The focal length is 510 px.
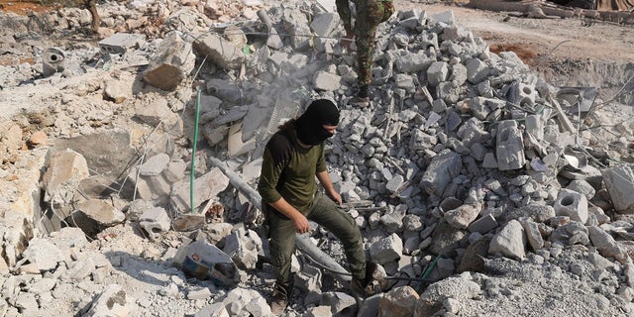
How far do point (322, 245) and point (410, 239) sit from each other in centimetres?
90

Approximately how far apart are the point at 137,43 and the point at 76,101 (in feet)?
6.20

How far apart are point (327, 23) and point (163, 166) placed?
2.82 meters

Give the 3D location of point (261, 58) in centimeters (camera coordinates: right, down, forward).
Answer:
(-77, -137, 702)

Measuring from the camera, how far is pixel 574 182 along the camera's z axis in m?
4.82

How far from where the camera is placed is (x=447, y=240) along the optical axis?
477cm

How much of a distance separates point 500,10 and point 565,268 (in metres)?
10.2

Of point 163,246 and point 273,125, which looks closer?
point 163,246

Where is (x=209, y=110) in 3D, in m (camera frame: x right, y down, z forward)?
(-1.38, -0.62, 6.56)

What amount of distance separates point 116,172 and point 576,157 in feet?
17.0

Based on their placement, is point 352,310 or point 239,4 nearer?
point 352,310

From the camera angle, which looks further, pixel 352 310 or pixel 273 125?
pixel 273 125

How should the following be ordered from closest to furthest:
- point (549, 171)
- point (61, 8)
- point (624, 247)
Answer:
1. point (624, 247)
2. point (549, 171)
3. point (61, 8)

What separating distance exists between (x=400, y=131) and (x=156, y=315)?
3.17 metres

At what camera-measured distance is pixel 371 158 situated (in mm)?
5602

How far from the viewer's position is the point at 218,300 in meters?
4.24

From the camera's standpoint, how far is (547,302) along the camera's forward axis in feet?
11.6

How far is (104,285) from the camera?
4.16m

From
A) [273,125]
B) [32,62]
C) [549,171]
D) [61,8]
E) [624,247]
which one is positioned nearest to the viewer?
[624,247]

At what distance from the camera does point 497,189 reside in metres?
4.87

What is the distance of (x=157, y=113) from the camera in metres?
6.48

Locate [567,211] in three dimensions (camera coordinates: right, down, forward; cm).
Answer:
(210, 44, 429)

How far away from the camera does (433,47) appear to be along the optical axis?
20.1 ft
